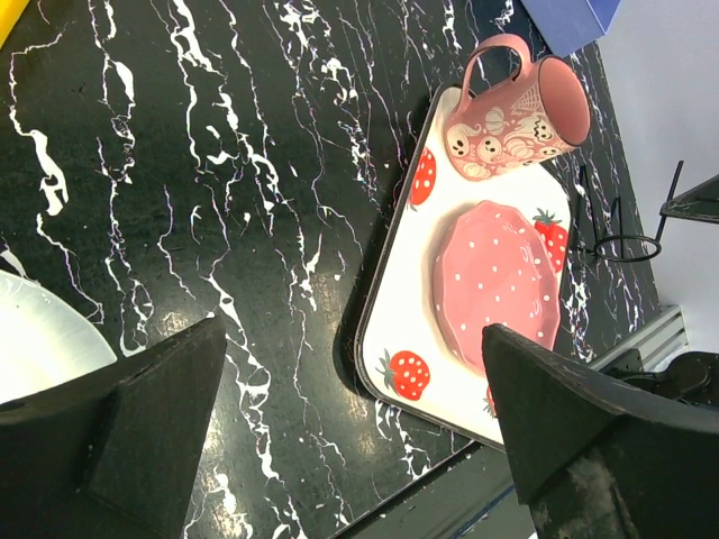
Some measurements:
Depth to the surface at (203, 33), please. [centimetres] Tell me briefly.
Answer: The estimated depth of the surface at (203, 33) from the camera is 33.3 centimetres.
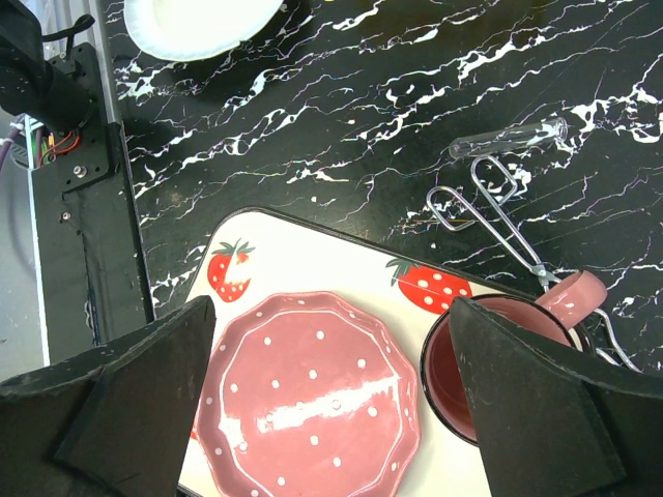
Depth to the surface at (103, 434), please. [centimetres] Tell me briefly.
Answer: The estimated depth of the surface at (103, 434) from the camera is 7.7 centimetres.
